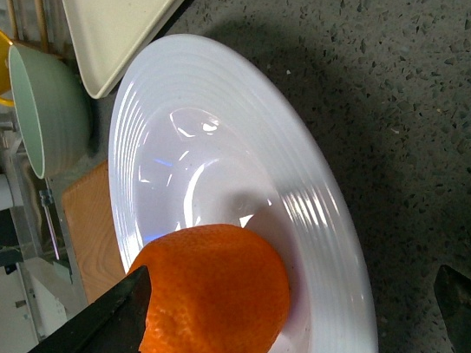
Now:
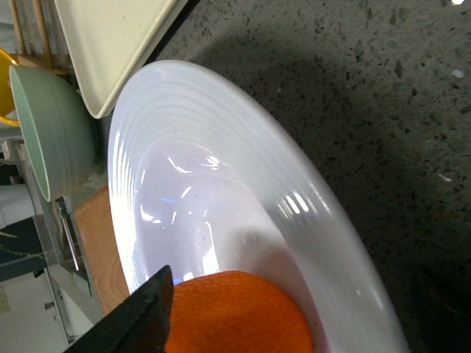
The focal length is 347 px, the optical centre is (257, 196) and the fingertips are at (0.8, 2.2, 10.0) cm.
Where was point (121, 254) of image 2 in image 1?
[115, 217]
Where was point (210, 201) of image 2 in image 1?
[206, 163]
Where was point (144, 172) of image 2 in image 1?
[146, 136]
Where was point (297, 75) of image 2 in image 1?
[284, 54]
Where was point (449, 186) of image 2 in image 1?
[398, 137]
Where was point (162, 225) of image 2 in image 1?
[157, 186]
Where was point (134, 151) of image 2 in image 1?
[138, 117]
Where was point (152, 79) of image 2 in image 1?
[162, 50]
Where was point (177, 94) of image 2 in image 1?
[185, 63]
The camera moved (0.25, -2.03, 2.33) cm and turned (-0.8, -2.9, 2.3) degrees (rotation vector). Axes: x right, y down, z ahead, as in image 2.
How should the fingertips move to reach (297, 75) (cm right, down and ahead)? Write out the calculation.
Same point in image 1: (284, 54)
Lens distortion: small
Corrected for the turn = (284, 54) rotated by (0.8, 2.9, -2.3) degrees = (296, 46)
Disparity in y = 46 - 75 = -29 px
Pixels from centre = 46 - 196 = -150 px
Depth = (focal length * move down - pixels from centre * move ahead) / disparity = (347 * (-2.03) - (-150) * 2.33) / (-29) = (-704.41 - (-349.5)) / (-29) = -354.91 / (-29) = 12.2 cm
Right of the camera = (x - centre x) * depth / focal length = (297 - 257) * 12.2 / 347 = 1.4 cm
Down from the camera = (y - centre y) * depth / focal length = (75 - 196) * 12.2 / 347 = -4.3 cm
Offset = (right, down, depth) - fingertips = (1.4, -4.3, 12.2) - (0.8, 2.2, 10.0) = (0.6, -6.5, 2.2) cm
Between the fingers? no
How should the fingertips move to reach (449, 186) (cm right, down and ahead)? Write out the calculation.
Same point in image 1: (398, 137)
Lens distortion: small
Corrected for the turn = (398, 137) rotated by (0.8, 2.9, -2.3) degrees = (417, 125)
Disparity in y = 125 - 186 = -61 px
Pixels from centre = 125 - 196 = -71 px
Depth = (focal length * move down - pixels from centre * move ahead) / disparity = (347 * (-2.03) - (-71) * 2.33) / (-61) = (-704.41 - (-165.43)) / (-61) = -538.98 / (-61) = 8.8 cm
Right of the camera = (x - centre x) * depth / focal length = (449 - 257) * 8.8 / 347 = 4.9 cm
Down from the camera = (y - centre y) * depth / focal length = (186 - 196) * 8.8 / 347 = -0.3 cm
Offset = (right, down, depth) - fingertips = (4.9, -0.3, 8.8) - (0.8, 2.2, 10.0) = (4.1, -2.5, -1.2) cm
Between the fingers? no
